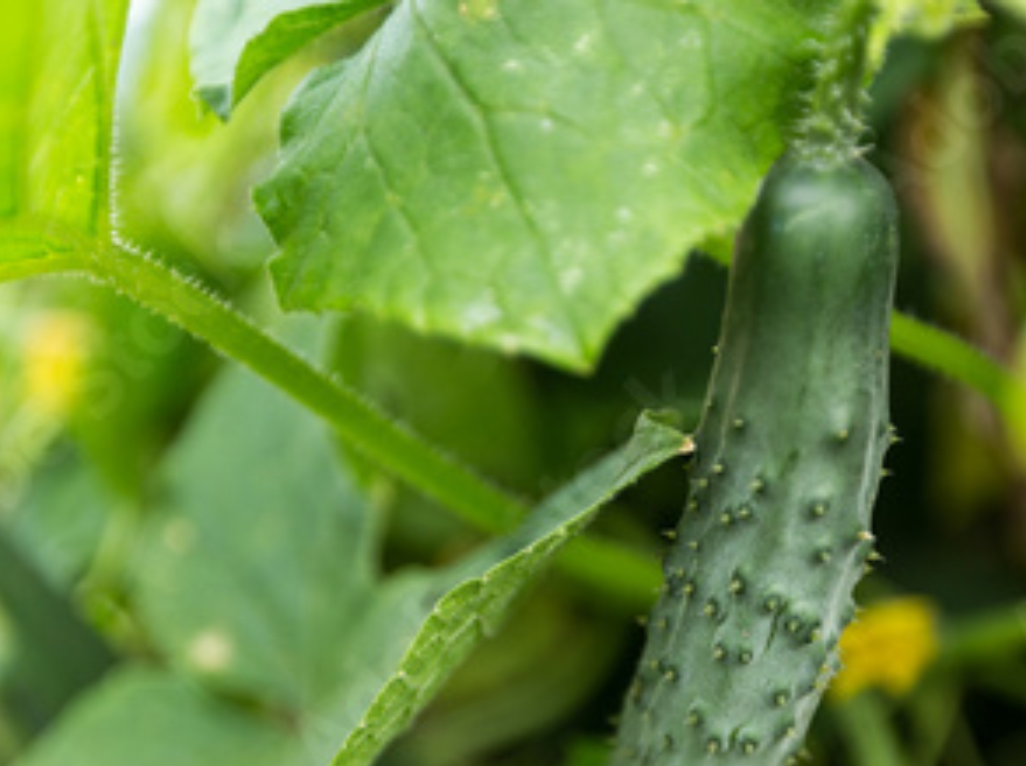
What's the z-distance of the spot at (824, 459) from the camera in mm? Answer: 340 mm
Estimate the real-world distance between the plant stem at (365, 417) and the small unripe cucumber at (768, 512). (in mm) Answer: 64 mm
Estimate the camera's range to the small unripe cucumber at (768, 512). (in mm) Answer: 343 mm
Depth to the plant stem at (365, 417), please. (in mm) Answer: 374 mm
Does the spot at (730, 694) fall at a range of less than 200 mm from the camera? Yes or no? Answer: no
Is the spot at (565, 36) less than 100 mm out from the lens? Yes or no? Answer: no
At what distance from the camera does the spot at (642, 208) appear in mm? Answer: 318 mm
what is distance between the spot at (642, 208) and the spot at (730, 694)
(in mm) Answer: 68 mm
